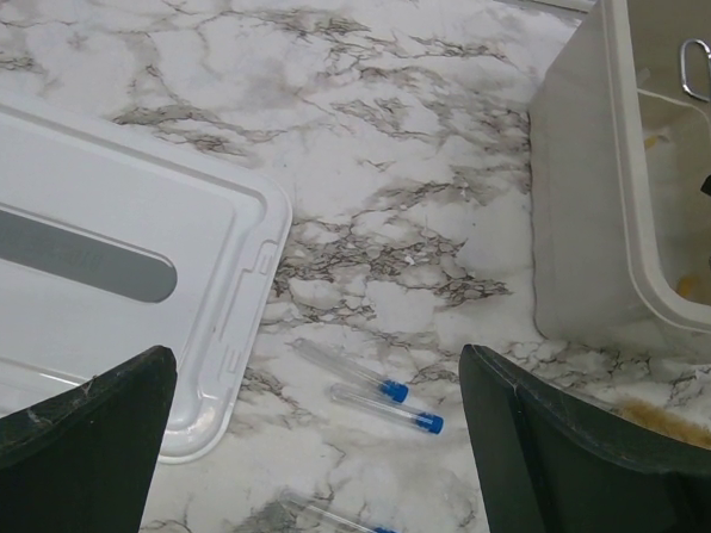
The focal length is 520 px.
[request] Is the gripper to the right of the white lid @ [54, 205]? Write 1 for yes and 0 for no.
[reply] 1
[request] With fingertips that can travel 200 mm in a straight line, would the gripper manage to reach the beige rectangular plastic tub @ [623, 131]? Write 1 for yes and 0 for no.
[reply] 0
